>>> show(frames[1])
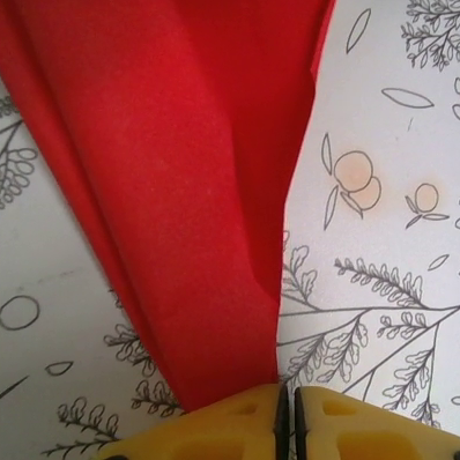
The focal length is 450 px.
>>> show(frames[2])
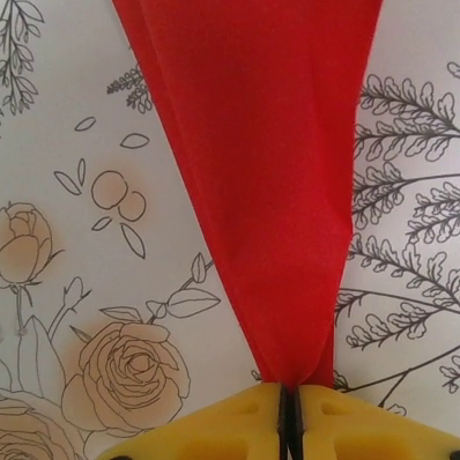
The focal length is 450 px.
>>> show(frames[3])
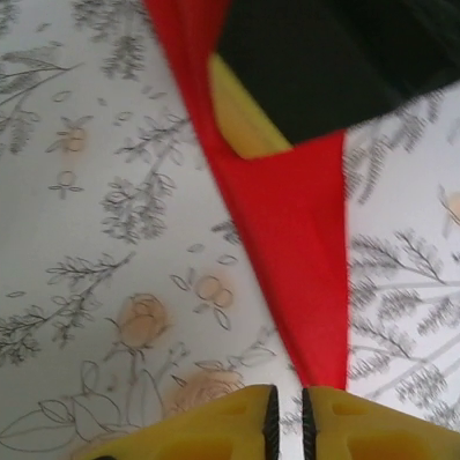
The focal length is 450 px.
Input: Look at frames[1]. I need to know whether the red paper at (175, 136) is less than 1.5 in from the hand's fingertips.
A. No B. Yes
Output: A
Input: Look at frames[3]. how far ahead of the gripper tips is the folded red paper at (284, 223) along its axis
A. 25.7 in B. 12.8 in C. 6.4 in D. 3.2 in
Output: D
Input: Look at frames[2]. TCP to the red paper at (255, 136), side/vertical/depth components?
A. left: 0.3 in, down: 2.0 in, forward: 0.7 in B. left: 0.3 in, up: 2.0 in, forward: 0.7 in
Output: B
